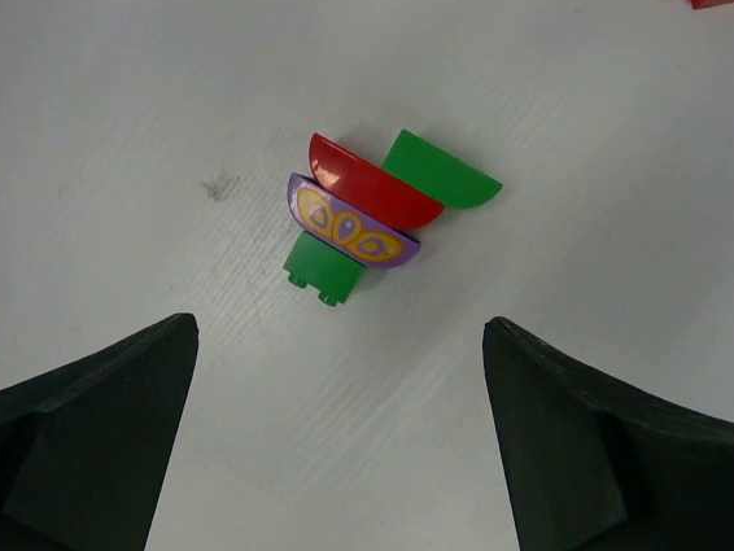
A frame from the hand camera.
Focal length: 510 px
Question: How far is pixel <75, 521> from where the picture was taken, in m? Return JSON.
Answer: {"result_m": 0.086}

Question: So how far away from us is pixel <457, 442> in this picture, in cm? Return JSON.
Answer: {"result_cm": 25.2}

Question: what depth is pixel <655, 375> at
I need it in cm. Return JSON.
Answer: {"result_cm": 23.7}

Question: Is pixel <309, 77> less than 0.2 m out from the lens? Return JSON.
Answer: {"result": false}

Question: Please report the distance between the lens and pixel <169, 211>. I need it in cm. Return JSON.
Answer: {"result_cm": 25.5}

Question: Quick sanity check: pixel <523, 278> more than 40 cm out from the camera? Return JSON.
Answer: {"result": false}

